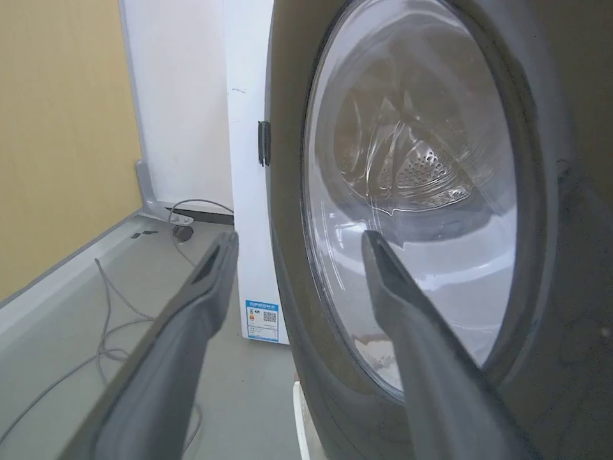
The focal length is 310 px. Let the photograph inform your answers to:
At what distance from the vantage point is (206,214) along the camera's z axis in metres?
1.180

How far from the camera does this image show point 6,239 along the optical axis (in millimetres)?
684

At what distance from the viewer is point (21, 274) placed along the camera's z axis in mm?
733

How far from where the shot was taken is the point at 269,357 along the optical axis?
2.277ft

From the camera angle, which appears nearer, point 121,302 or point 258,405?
point 258,405

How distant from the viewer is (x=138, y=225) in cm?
114.0

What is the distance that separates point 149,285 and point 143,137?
532mm

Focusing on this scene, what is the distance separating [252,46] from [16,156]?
0.645 m

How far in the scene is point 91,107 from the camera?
843 millimetres

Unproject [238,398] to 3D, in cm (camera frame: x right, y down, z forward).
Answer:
(-13.3, 32.8, 60.9)

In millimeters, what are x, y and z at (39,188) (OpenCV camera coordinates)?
(-657, -102, 741)

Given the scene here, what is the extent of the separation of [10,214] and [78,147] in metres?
0.245

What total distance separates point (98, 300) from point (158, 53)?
748 millimetres

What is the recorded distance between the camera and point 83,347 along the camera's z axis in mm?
697

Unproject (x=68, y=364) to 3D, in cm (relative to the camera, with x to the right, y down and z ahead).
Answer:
(-51.1, 28.9, 65.6)

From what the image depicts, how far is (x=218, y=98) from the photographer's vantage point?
977 millimetres

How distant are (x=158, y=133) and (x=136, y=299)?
0.567 m

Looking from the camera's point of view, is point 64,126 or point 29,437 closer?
point 29,437

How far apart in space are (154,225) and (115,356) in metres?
0.595

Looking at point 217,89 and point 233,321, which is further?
point 217,89

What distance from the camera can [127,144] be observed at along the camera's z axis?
1000 mm

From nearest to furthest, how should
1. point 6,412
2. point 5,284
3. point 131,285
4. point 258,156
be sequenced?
point 258,156 → point 6,412 → point 5,284 → point 131,285

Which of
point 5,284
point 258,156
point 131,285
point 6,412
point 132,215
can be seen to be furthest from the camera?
point 132,215
